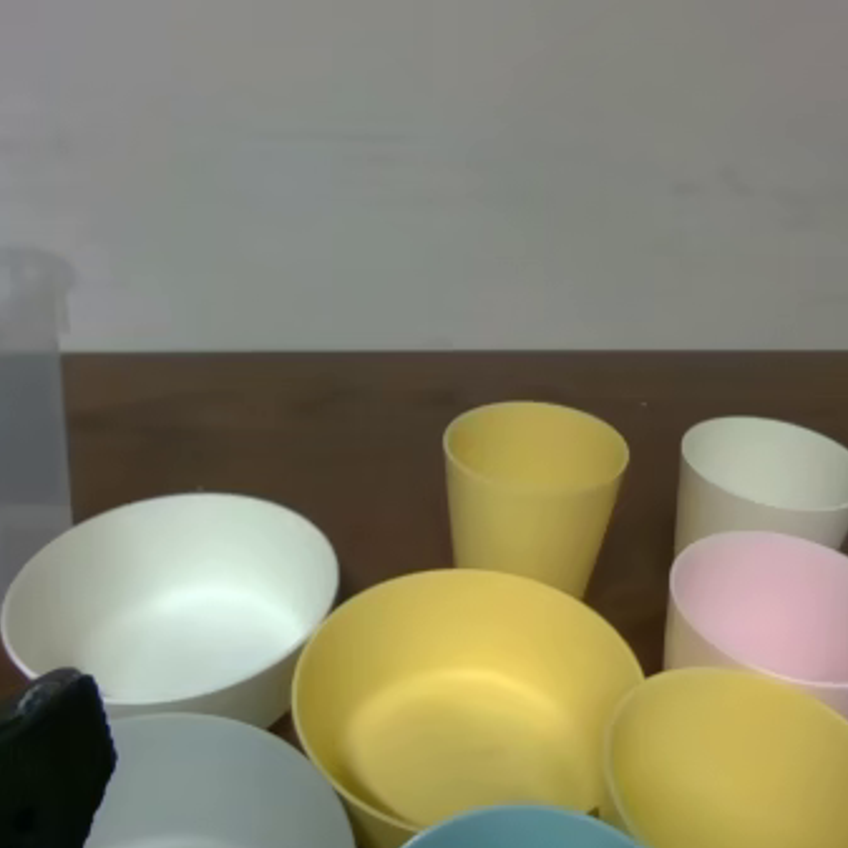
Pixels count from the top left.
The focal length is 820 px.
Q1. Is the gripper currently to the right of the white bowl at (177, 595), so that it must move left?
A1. Yes.

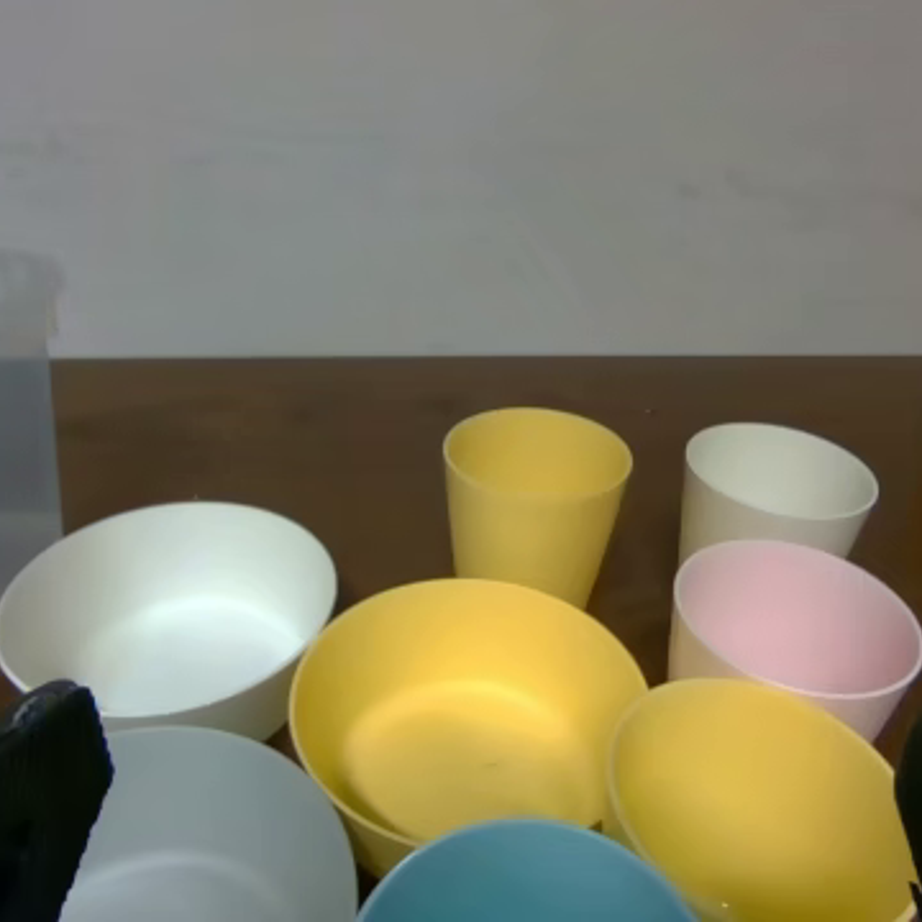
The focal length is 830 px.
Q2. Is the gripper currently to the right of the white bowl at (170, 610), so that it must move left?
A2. Yes.

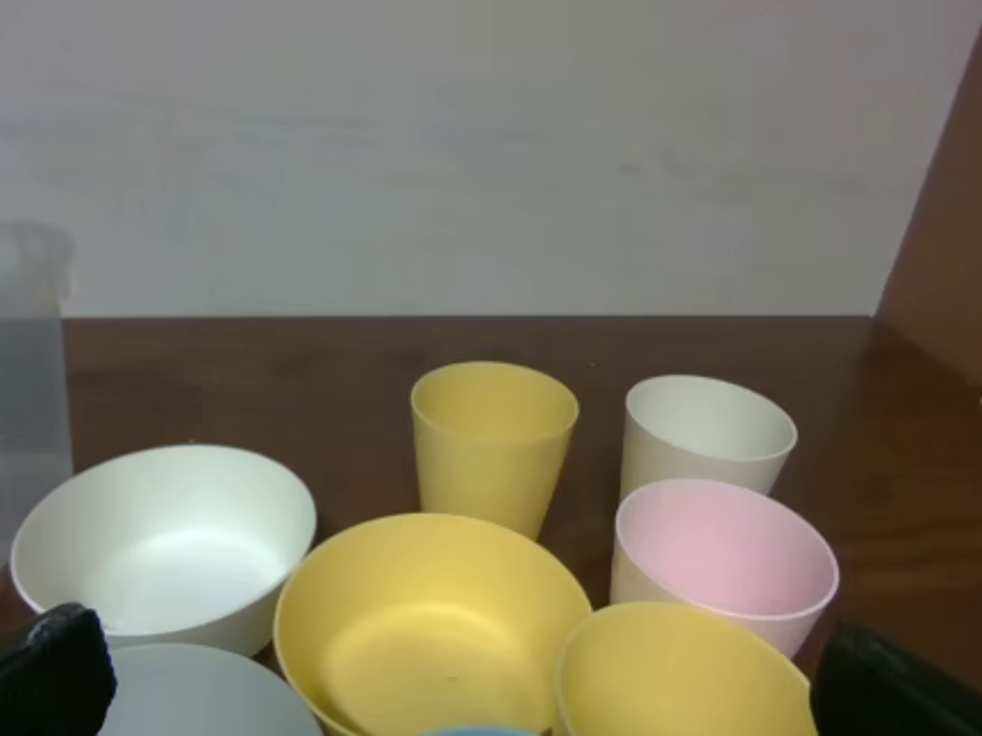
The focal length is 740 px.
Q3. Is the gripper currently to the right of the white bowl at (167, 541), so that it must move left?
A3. Yes.

